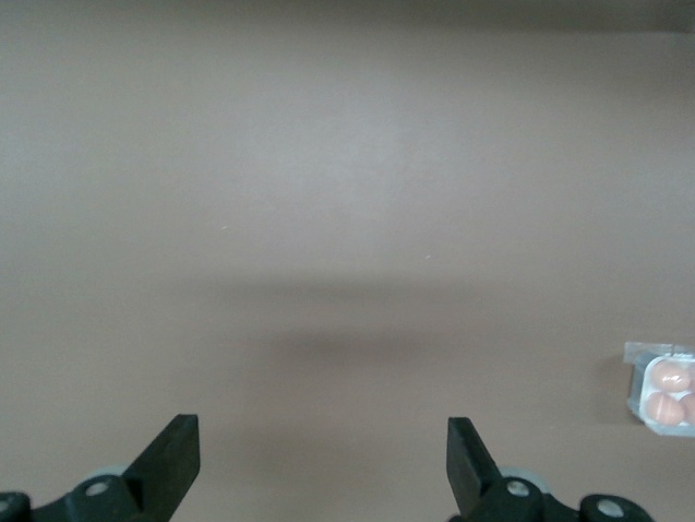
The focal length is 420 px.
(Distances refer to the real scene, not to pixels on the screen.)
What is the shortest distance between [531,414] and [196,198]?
0.556 meters

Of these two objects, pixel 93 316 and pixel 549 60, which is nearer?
pixel 549 60

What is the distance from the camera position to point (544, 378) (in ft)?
1.942

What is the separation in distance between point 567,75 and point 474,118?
0.438 feet

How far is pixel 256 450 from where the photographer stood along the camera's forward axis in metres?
0.605

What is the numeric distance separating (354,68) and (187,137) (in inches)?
9.29

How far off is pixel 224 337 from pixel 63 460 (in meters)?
0.301

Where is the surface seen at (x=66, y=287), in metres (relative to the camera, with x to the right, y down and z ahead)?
(-0.387, 0.037, 0.580)

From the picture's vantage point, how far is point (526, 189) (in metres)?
0.563

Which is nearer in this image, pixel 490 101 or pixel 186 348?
pixel 490 101

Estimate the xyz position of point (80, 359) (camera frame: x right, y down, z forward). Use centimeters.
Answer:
(-37.6, 13.9, 59.1)

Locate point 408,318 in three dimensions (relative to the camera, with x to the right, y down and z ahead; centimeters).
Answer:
(8.5, 7.9, 58.3)

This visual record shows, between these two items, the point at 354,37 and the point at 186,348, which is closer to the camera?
the point at 354,37

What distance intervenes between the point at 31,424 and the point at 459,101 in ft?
2.450

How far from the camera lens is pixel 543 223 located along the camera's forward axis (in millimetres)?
568

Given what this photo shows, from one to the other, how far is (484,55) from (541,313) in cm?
35.4

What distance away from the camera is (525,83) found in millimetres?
549

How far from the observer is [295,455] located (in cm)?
60.6

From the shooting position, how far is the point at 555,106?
55.2cm

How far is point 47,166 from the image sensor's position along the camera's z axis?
1.846 feet

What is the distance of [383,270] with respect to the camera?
57.6cm
